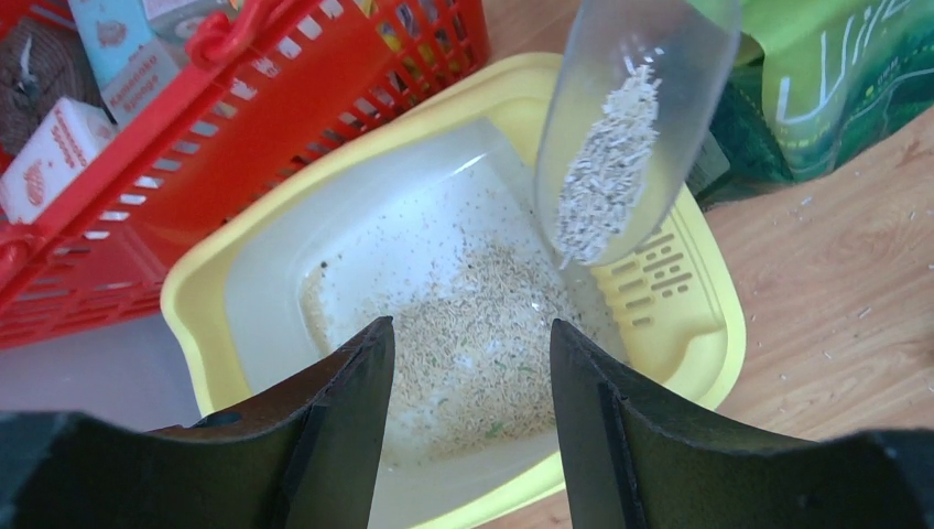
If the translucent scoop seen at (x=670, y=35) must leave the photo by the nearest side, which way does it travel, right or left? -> Right
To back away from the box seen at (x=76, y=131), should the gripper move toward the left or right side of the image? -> Right
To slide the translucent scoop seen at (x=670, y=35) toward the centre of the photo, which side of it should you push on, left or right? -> Right
